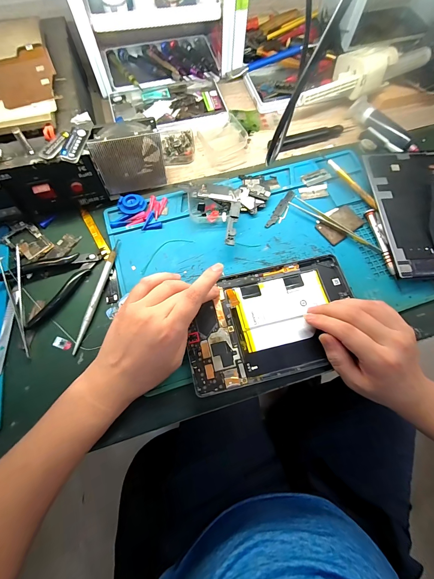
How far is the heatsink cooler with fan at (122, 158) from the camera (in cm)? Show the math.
Edges: (90, 156), (161, 142)
Real size parallel to the image plane ≈ 9.1 cm
Size in the image = √((161 - 90)² + (156 - 142)²) = 72 px
Focal length ≈ 270 px
Distance = focal length · real size / size in the image = 270 · 9.1 / 72 = 34.1 cm
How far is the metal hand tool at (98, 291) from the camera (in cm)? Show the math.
Edges: (118, 241), (73, 356)
Real size parallel to the image plane ≈ 14.7 cm
Size in the image = √((118 - 73)² + (356 - 241)²) = 123 px
Distance = focal length · real size / size in the image = 270 · 14.7 / 123 = 32.3 cm
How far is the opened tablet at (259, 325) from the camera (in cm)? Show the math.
Edges: (188, 333), (352, 296)
Real size parallel to the image plane ≈ 19.5 cm
Size in the image = √((352 - 188)² + (333 - 296)²) = 168 px
Distance = focal length · real size / size in the image = 270 · 19.5 / 168 = 31.3 cm
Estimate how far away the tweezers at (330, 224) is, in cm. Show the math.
Edges: (291, 200), (380, 253)
Real size parallel to the image plane ≈ 13.9 cm
Size in the image = √((380 - 291)² + (253 - 200)²) = 104 px
Distance = focal length · real size / size in the image = 270 · 13.9 / 104 = 36.1 cm
